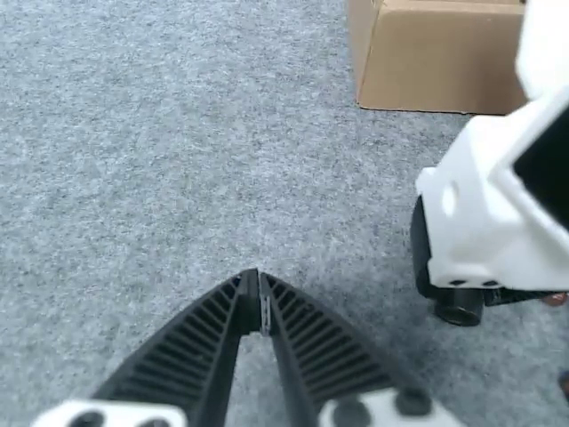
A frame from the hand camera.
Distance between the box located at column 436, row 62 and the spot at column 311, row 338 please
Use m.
The actual distance between the box located at column 436, row 62 and the spot at column 311, row 338 is close to 0.190 m.
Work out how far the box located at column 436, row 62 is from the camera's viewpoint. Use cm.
The box located at column 436, row 62 has a depth from the camera of 22.5 cm.
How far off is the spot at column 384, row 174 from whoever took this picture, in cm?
The camera is separated from the spot at column 384, row 174 by 22.7 cm.
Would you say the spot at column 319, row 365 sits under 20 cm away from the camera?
Yes.
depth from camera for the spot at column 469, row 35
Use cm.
In this image, the depth of the spot at column 469, row 35 is roughly 21.0 cm.
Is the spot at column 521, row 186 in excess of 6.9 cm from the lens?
Yes.
